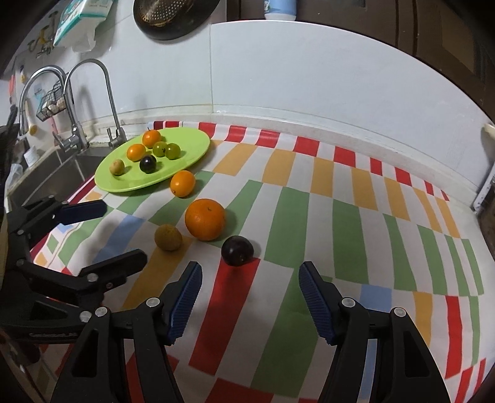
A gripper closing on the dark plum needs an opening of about three centimetres.
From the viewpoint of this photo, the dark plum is fifteen centimetres away.
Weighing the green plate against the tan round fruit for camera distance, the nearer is the tan round fruit.
